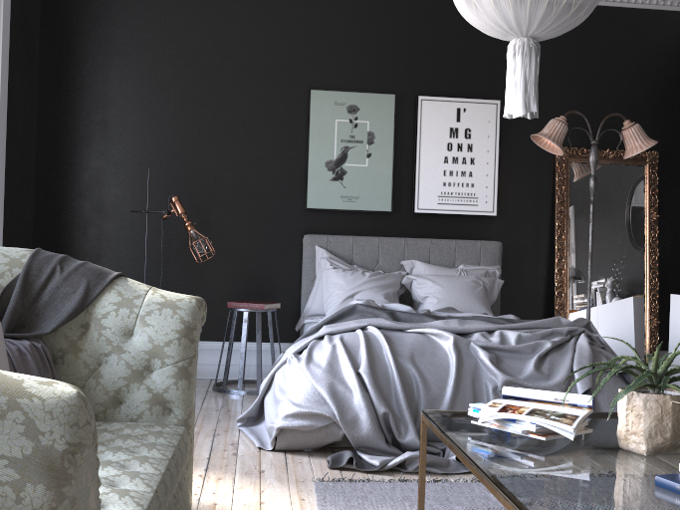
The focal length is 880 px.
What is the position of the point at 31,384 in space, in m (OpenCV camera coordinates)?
(-0.49, 0.20, 1.41)

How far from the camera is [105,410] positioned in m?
3.68

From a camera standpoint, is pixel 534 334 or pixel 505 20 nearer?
pixel 505 20

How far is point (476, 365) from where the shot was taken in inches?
207

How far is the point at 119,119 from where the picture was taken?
774 centimetres

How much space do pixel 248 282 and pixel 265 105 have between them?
1578 mm

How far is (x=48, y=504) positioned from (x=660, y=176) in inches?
305

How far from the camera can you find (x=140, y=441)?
324 cm

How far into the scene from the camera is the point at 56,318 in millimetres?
3638

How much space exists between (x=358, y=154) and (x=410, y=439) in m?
3.56

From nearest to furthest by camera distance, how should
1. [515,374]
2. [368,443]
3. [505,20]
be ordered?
1. [505,20]
2. [368,443]
3. [515,374]

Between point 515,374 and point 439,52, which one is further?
point 439,52

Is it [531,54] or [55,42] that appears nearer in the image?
[531,54]

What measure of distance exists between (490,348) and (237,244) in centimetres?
317

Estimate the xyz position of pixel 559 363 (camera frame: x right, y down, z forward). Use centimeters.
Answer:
(132, 65, 528)

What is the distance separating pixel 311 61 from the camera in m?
7.88

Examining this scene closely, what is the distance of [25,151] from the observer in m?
7.34

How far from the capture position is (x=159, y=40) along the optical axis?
25.4 feet

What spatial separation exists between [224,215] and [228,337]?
3.52ft

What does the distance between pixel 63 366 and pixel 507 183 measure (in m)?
5.25

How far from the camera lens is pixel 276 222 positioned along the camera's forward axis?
310 inches

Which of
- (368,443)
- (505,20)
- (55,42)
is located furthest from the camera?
(55,42)

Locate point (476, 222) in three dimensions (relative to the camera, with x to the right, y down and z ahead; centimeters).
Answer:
(125, -30, 803)
